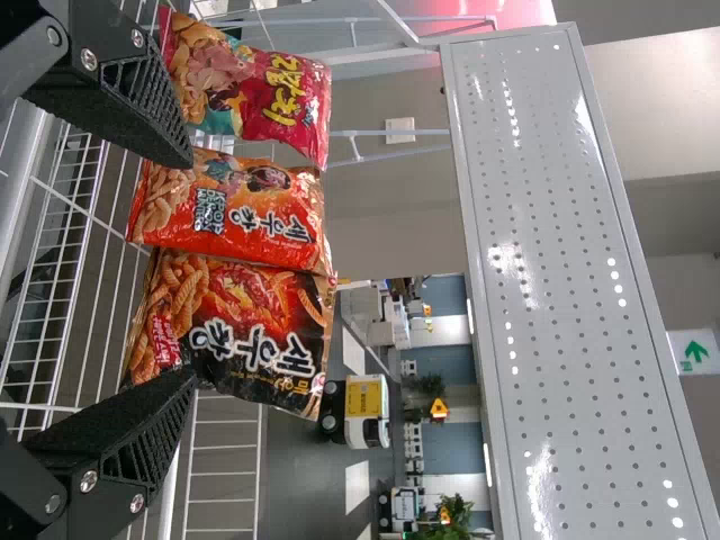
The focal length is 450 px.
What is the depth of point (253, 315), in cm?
46.4
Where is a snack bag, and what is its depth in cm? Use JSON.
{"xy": [241, 90], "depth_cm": 54.9}
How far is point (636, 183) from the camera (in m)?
1.623
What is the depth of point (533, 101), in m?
0.583
